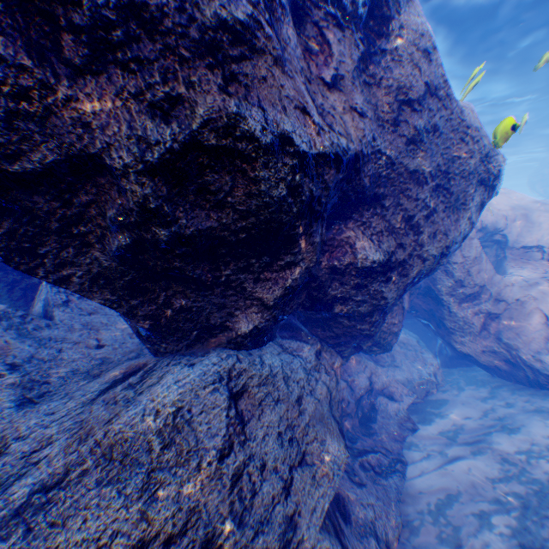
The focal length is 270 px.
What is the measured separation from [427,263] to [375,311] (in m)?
1.26

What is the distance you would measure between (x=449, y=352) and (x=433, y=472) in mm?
5027

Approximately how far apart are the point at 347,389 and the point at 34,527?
630 cm

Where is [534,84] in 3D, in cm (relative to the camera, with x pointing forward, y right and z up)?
(1410, 1337, 976)

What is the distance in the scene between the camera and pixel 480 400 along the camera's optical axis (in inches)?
279

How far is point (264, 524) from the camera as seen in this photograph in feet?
8.93

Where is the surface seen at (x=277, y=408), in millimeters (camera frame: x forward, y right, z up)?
(3527, 39, -1725)

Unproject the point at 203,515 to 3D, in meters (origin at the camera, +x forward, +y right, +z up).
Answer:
(2.39, -0.62, -2.10)

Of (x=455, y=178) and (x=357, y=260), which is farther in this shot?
(x=455, y=178)

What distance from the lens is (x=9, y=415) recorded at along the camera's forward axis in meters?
2.58

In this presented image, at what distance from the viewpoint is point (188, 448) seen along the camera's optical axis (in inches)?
99.0

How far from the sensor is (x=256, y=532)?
2654mm

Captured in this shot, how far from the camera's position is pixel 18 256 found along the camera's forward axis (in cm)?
220

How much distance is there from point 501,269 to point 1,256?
11.2 meters

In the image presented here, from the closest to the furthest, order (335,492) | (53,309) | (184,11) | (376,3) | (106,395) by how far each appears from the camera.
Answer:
1. (184,11)
2. (106,395)
3. (376,3)
4. (53,309)
5. (335,492)

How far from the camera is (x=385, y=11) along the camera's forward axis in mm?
3492

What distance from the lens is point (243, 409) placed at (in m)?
3.09

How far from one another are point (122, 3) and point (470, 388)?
33.5 feet

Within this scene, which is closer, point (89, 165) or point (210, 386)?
point (89, 165)

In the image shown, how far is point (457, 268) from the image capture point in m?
7.14

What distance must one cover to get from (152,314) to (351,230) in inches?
113

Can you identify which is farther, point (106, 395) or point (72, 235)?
point (106, 395)

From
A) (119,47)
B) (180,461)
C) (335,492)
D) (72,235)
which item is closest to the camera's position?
(119,47)
